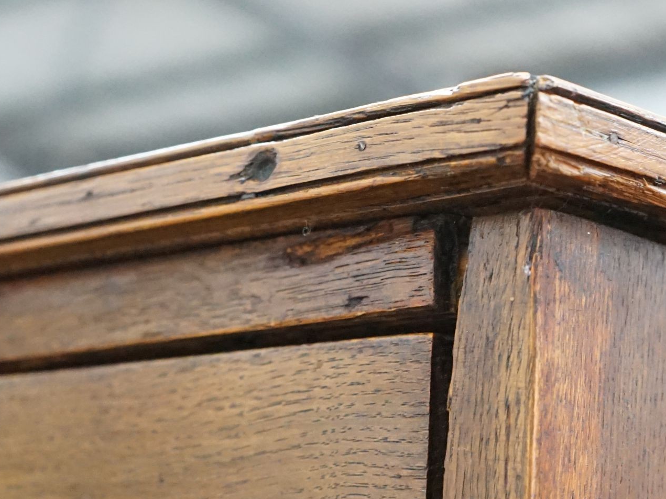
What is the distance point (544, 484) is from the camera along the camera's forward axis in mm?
429

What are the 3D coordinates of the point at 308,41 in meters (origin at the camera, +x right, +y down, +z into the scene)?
(-0.08, -0.70, 4.82)

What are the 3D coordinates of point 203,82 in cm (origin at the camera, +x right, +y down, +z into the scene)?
(-48, -62, 531)

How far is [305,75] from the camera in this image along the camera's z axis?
17.0ft

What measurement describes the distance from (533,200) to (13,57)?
5046 millimetres

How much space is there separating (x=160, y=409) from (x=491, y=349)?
163 mm

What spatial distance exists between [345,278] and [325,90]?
4826 mm

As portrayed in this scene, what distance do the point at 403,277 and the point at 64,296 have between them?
7.4 inches

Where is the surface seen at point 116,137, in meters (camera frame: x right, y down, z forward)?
(-0.88, -0.45, 5.88)

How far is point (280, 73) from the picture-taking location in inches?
204

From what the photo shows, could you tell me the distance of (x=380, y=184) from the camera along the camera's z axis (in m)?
0.47

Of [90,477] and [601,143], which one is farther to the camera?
[90,477]

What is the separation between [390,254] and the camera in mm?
488

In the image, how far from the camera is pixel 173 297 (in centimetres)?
56

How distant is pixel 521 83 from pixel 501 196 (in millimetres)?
39

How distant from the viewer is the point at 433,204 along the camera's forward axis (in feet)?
1.56

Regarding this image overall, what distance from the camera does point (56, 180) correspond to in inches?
23.2

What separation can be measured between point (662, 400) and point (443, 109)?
0.41ft

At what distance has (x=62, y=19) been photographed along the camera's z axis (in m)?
4.90

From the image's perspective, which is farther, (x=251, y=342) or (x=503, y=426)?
(x=251, y=342)

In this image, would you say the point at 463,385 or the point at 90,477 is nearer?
the point at 463,385
